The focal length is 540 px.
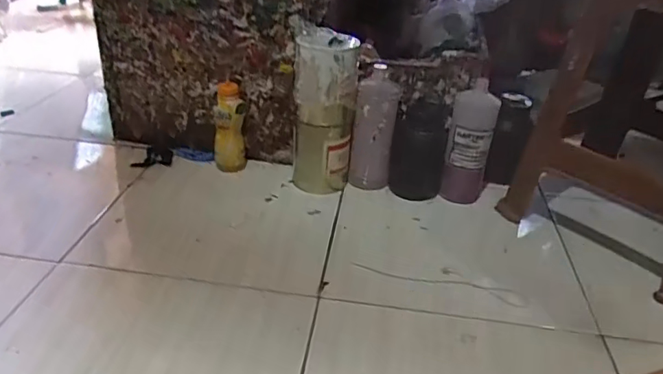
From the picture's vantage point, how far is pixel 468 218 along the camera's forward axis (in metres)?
0.98

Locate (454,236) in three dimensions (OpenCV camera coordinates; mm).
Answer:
(214, 85, 937)

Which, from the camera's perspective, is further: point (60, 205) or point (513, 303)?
point (60, 205)

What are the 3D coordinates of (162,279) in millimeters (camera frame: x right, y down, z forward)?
(-244, 133, 778)

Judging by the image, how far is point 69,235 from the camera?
3.475ft

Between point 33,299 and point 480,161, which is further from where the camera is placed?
point 480,161

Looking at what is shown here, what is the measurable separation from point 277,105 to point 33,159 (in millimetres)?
494

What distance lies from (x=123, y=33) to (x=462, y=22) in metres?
0.75

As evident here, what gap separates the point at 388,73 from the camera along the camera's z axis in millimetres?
1004

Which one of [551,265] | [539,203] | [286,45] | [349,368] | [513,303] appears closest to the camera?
[349,368]

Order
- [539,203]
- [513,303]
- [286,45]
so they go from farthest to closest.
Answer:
[539,203], [286,45], [513,303]

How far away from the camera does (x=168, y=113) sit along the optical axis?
110.3cm

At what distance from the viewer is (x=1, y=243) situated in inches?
39.78

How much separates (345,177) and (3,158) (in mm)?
661

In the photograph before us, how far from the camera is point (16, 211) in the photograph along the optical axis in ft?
3.36

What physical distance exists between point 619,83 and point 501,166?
0.921 feet

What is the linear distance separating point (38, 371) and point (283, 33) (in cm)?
65.1

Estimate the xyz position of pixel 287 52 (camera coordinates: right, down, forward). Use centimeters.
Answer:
(-8.0, -24.8, 99.7)

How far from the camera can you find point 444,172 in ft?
3.52

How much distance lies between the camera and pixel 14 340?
25.86 inches

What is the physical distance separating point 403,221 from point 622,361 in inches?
15.32

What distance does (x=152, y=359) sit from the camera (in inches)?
25.45

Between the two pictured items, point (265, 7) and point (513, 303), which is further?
point (265, 7)
